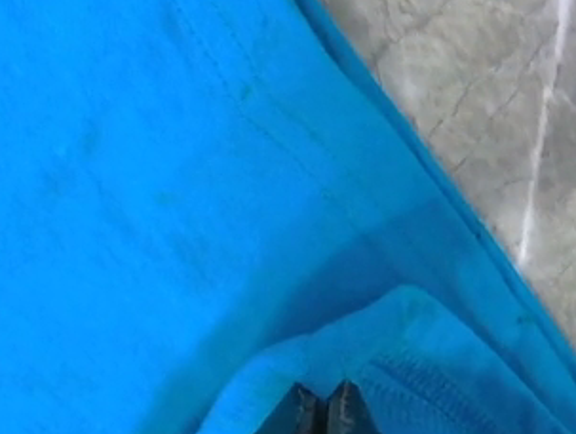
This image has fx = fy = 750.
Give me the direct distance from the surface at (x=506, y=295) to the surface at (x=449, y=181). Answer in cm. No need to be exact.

3 cm.

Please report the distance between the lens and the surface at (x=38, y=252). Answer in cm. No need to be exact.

17 cm.

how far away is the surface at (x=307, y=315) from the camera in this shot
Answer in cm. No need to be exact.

18 cm.

